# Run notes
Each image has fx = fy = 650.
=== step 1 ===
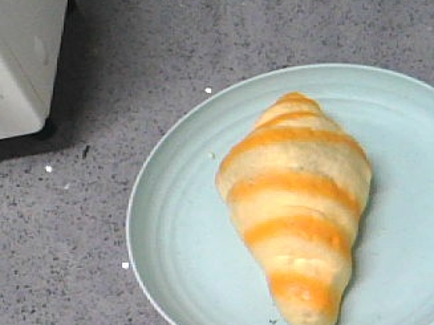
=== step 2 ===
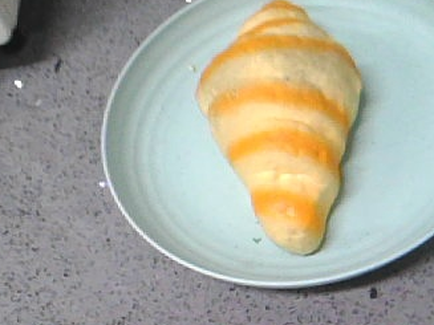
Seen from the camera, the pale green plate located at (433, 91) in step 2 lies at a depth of 34.2 cm.
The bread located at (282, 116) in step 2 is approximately 7.9 cm in width.
